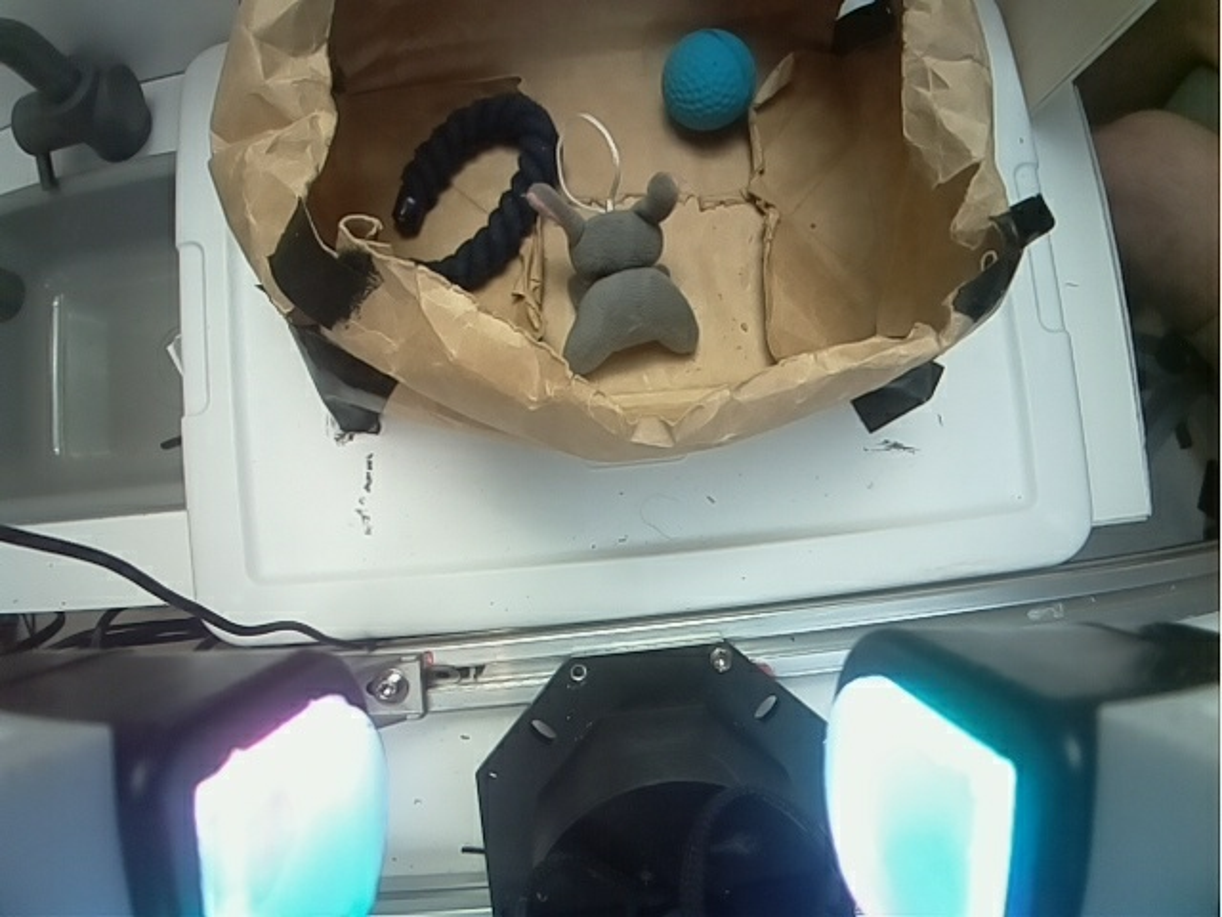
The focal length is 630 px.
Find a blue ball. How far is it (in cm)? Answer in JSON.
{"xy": [707, 79], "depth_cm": 25.2}
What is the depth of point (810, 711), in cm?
26.1
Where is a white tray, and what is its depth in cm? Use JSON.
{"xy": [631, 537], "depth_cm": 27.7}
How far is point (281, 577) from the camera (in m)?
0.279
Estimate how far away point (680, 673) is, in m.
0.261
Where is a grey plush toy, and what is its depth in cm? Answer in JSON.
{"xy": [625, 291], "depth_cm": 25.0}
